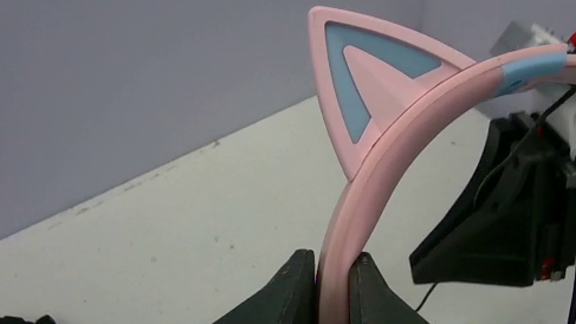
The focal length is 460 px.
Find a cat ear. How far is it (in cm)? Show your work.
Position in the image: (376, 66)
Edge pixels: (309, 13), (403, 112)
Apparent size = √((403 − 309)² + (112 − 13)²) = 137 px
Actual size ≈ 4.0 cm
Depth = focal length × actual size / apparent size = 460 × 4.0 / 137 = 13.4 cm
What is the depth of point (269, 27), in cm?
72.0
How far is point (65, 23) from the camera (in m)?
0.53
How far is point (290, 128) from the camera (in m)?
0.83
